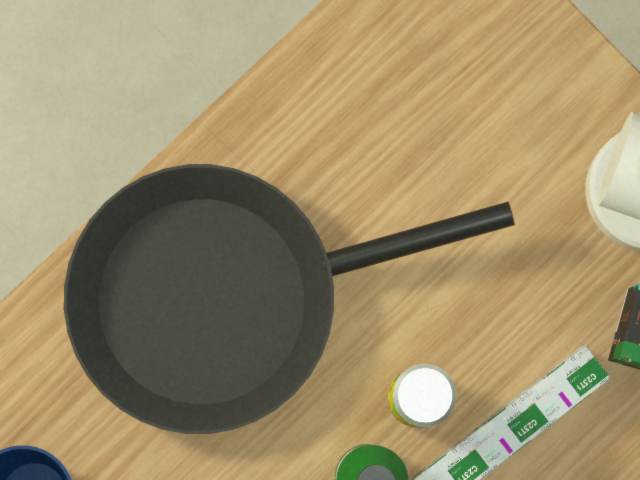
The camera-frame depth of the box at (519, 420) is 1.75 m.
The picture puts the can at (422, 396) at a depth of 1.66 m.
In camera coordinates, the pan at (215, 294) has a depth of 1.80 m.
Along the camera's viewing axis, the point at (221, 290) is 1.80 m out.
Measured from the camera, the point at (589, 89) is 1.82 m away.
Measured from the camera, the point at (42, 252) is 2.49 m away.
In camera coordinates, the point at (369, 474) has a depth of 1.56 m.
